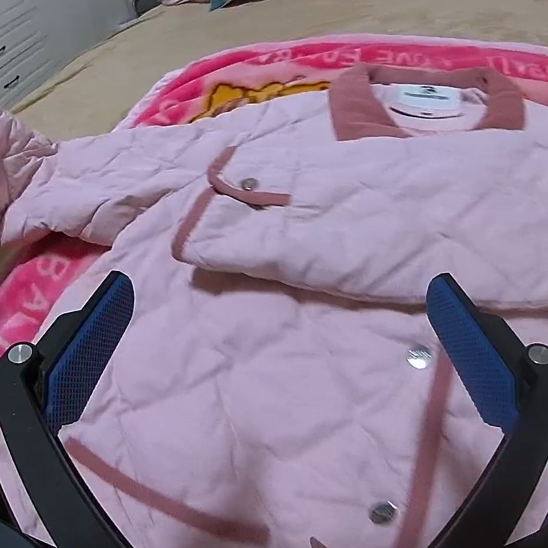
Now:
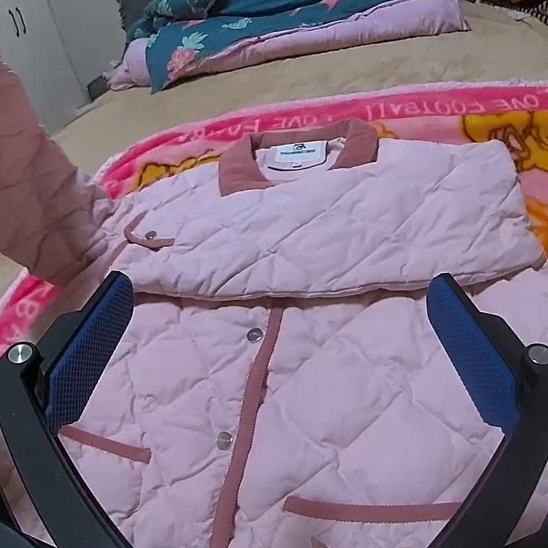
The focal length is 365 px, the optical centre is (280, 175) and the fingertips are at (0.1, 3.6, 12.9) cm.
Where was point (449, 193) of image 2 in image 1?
out of view
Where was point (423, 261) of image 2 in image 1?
out of view
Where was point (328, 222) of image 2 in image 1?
[511, 202]
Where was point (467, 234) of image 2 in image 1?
out of view
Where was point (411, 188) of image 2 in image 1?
out of view
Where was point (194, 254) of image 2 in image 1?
[328, 226]
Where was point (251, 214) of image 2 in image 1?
[403, 174]
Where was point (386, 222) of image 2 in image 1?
out of view
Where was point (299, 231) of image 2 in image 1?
[478, 209]
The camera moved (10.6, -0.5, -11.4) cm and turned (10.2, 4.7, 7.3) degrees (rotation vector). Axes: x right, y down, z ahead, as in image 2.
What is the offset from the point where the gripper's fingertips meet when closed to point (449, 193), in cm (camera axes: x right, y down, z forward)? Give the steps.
In image 1: out of view, so can't triangulate
Depth ≈ 33.2 cm
Right of the camera ≈ 16.7 cm
Down from the camera ≈ 1.7 cm
From the fingertips = (right, down, depth) − fingertips = (16.7, 1.7, 33.2) − (0.1, 3.6, 12.9) = (16.6, -1.9, 20.3) cm
Between the fingers? no
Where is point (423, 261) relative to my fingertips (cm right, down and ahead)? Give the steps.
In image 1: out of view, so can't triangulate
Depth ≈ 28.3 cm
Right of the camera ≈ 11.9 cm
Down from the camera ≈ 7.2 cm
From the fingertips = (right, down, depth) − fingertips = (11.9, 7.2, 28.3) − (0.1, 3.6, 12.9) = (11.8, 3.6, 15.4) cm
Between the fingers? no
